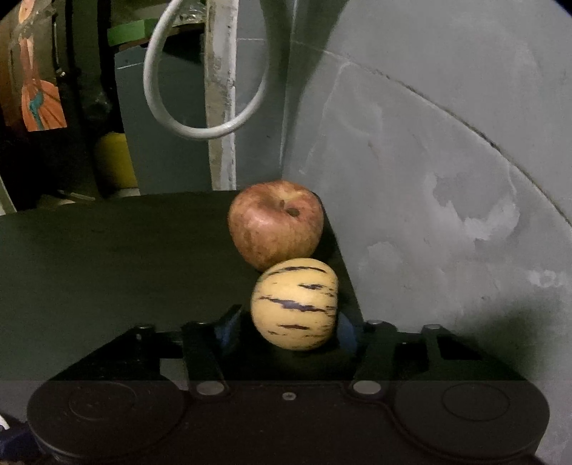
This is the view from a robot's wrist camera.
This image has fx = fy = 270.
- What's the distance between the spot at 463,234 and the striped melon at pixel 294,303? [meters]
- 0.084 m.
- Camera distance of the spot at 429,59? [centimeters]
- 8.9 cm.
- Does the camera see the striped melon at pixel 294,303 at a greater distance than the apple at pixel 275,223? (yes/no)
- No.
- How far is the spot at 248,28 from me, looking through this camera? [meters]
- 0.319 m.
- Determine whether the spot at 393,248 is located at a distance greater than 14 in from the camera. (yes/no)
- No.
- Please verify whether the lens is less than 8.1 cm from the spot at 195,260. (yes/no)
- No.
